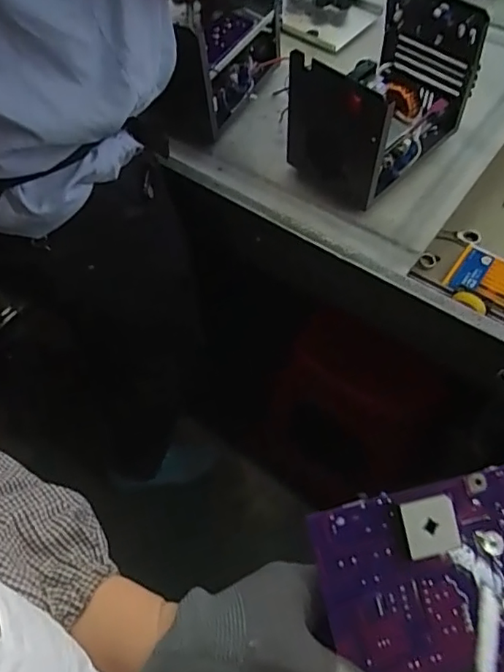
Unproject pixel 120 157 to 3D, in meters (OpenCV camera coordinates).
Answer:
(-0.151, -0.204, 0.633)

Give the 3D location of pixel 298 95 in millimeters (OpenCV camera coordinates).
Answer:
(59, -307, 714)

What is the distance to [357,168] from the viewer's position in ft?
2.385

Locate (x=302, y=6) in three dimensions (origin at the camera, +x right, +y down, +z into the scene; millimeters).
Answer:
(98, -647, 1099)

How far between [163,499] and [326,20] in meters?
1.096

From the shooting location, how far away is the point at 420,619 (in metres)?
0.310

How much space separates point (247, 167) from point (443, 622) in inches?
27.57

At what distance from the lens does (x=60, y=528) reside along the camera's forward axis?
1.079 feet

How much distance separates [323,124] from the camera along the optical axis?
2.306 ft

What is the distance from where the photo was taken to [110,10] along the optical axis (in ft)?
1.691

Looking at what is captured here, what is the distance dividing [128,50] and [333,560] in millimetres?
499

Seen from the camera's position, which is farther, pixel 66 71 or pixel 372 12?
pixel 372 12

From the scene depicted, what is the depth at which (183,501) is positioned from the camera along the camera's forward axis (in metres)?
1.334

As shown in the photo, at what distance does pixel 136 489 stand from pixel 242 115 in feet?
2.911

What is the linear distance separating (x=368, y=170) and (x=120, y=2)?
1.181ft

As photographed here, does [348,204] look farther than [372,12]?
No

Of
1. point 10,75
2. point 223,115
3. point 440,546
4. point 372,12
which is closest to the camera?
point 440,546

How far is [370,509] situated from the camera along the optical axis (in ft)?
1.025

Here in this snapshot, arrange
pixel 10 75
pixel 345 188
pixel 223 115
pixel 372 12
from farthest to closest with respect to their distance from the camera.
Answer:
1. pixel 372 12
2. pixel 223 115
3. pixel 345 188
4. pixel 10 75

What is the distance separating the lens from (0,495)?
334 mm

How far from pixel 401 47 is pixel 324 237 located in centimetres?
32.4

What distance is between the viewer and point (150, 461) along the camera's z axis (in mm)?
1295

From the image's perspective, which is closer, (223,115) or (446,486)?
(446,486)
